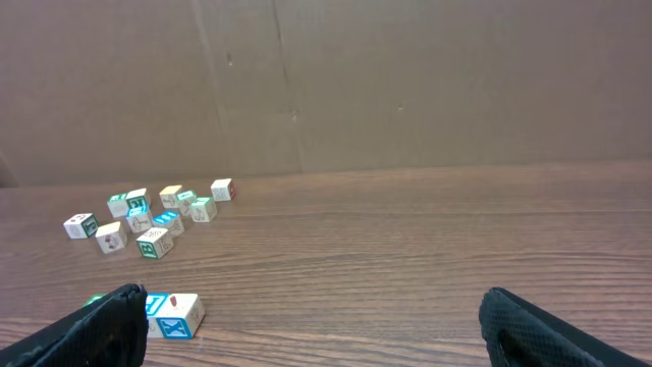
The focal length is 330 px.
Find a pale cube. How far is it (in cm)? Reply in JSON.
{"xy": [205, 209], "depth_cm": 51.7}
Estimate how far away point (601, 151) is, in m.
0.55
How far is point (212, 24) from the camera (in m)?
0.57
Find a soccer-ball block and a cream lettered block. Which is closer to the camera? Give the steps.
Soccer-ball block: pixel (79, 225), depth ≈ 51.6 cm
Cream lettered block: pixel (155, 241), depth ≈ 44.1 cm
Comparison: 44.1 < 51.6
Closer: cream lettered block
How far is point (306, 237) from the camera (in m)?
0.46
